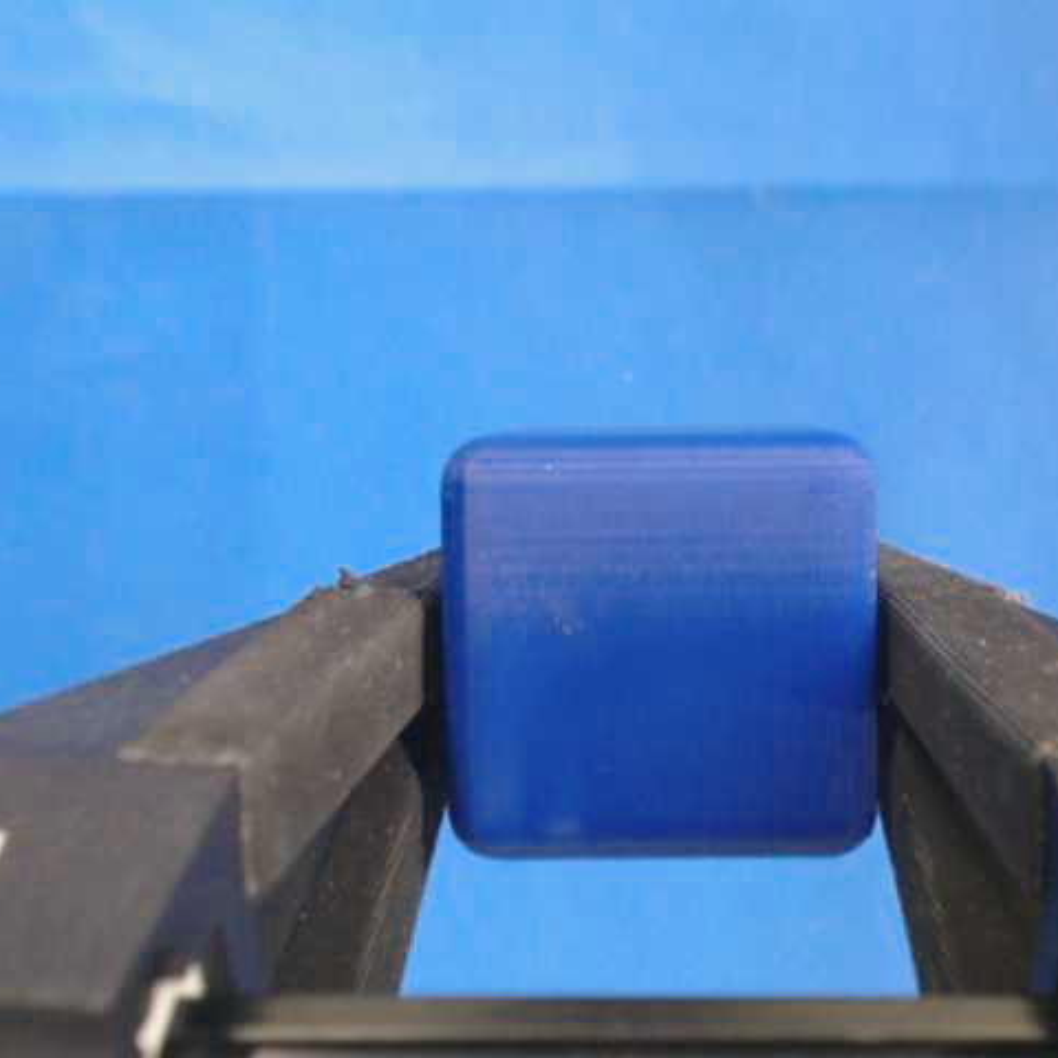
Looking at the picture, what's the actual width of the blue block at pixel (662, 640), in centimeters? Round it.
4 cm
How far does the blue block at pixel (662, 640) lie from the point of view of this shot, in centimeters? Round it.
13 cm
